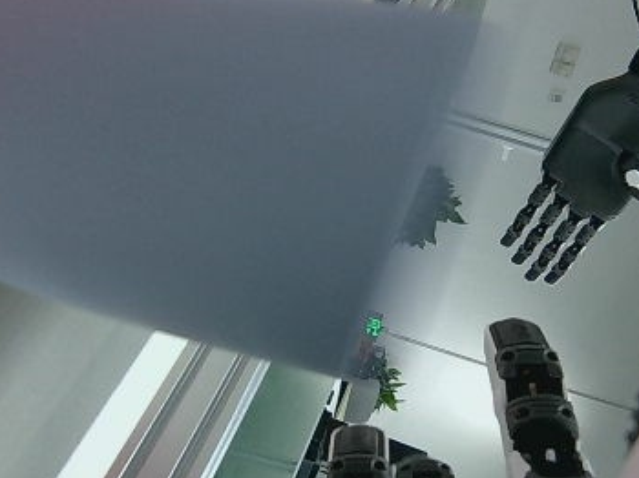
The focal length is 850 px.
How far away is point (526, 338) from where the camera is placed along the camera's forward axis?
20.2cm

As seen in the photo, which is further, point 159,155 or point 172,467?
point 172,467

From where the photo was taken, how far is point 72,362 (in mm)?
700

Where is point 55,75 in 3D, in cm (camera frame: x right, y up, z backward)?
(-5.7, 3.5, -19.4)

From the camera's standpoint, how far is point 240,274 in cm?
18.4

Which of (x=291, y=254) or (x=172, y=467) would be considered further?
(x=172, y=467)

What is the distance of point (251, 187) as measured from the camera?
0.177m

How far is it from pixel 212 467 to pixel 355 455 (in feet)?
0.792

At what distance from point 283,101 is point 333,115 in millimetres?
11

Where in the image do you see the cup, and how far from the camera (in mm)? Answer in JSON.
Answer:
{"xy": [156, 166], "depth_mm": 184}

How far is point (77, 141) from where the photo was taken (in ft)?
0.623

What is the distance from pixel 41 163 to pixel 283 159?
0.057 metres

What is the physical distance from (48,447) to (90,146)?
570 millimetres

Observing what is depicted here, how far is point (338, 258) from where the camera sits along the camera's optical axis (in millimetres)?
176

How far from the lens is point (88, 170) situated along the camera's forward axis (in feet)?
0.621

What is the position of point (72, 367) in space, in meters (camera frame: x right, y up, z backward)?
(-0.202, -0.106, -0.703)

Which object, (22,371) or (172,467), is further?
(22,371)

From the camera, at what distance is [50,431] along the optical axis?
0.693m
